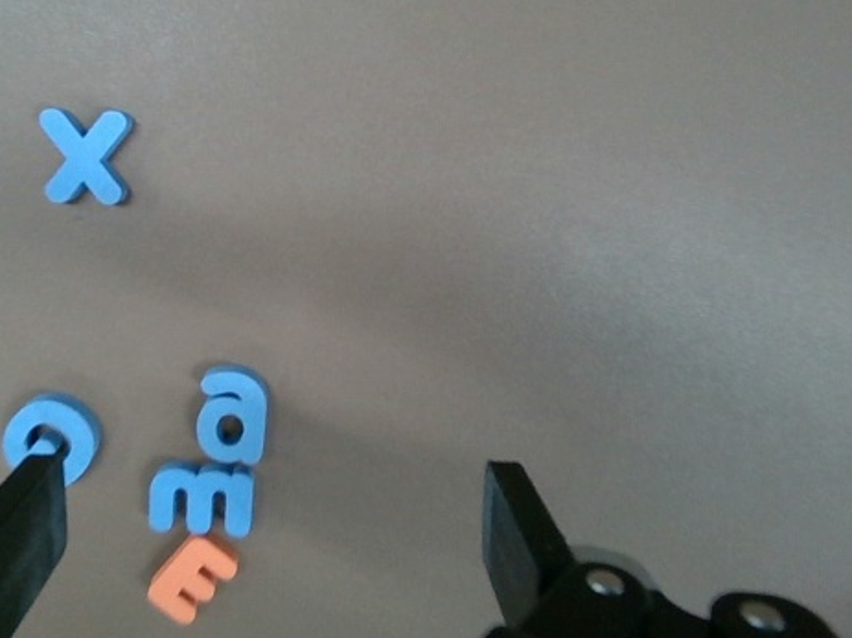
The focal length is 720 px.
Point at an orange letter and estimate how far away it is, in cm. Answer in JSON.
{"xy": [186, 580], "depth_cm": 25.8}
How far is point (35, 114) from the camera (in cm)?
24.3
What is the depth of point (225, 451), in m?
0.253
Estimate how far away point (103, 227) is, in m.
0.249
